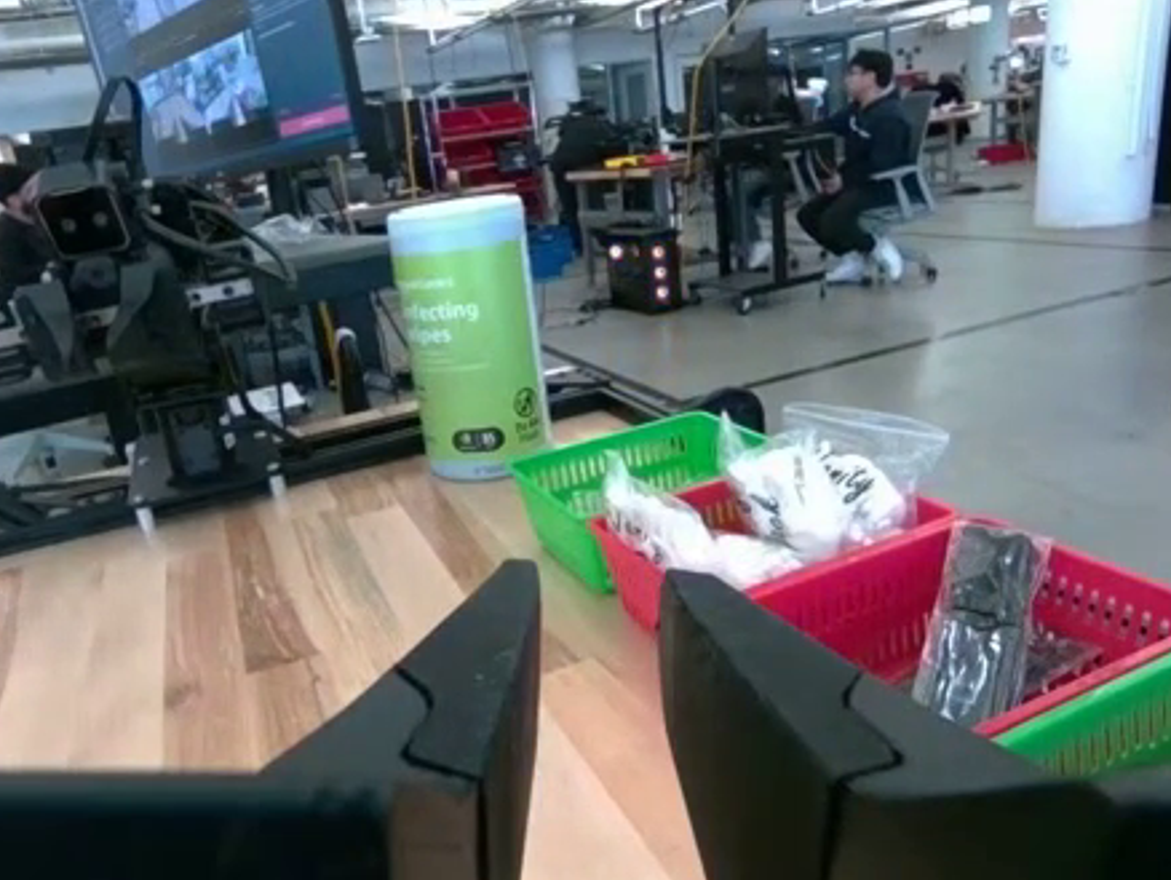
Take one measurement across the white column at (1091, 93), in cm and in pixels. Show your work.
Actual span ≈ 72.9 cm
Endpoints: (1045, 90), (1162, 98)
Apparent span = √((1162 − 1045)² + (98 − 90)²) = 117 px
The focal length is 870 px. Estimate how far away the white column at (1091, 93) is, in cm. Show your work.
Distance = focal length × actual span / apparent span = 870 × 72.9 / 117 = 542.1 cm
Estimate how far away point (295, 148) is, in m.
1.046
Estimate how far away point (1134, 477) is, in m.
2.646
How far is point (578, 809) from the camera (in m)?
0.347
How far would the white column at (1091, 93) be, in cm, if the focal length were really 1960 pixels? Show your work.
Distance = focal length × actual span / apparent span = 1960 × 72.9 / 117 = 1221.2 cm
